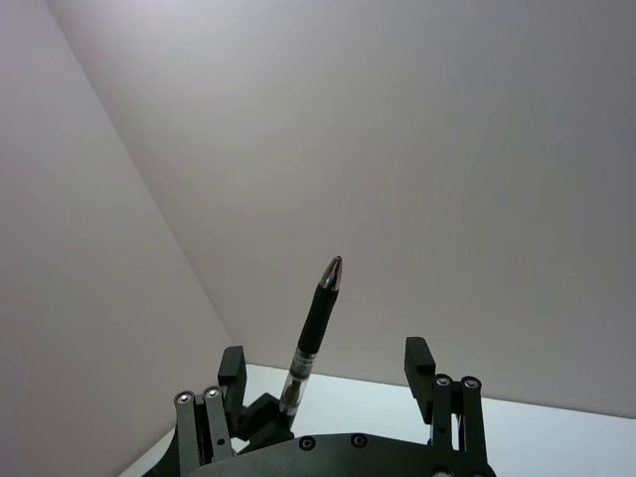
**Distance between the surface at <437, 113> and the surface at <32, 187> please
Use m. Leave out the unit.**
0.778

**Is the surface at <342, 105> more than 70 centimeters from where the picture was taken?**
no

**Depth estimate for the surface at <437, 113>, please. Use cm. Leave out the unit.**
41.7

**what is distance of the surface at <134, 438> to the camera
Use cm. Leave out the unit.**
84.3

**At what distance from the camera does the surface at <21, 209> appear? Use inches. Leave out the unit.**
29.6

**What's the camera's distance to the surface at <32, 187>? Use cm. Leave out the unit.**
76.9

